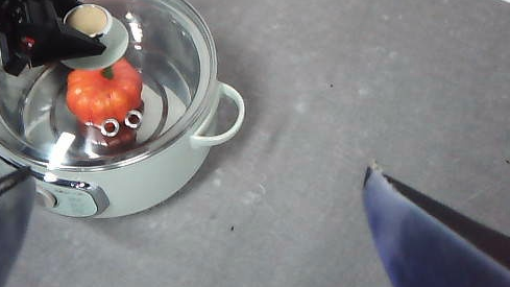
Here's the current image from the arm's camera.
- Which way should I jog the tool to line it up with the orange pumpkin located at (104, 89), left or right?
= left
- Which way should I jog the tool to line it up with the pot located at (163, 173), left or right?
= left
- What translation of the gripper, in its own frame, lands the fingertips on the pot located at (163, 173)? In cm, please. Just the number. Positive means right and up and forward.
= -3.6, -16.7, 27.5
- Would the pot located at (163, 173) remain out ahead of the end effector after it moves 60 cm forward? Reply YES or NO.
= NO
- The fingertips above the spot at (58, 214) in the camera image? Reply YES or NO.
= YES
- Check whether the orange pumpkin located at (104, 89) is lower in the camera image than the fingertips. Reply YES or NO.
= NO
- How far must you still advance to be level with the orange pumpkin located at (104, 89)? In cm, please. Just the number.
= 33.8
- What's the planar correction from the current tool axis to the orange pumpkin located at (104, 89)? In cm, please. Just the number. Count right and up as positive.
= -9.9, -10.4
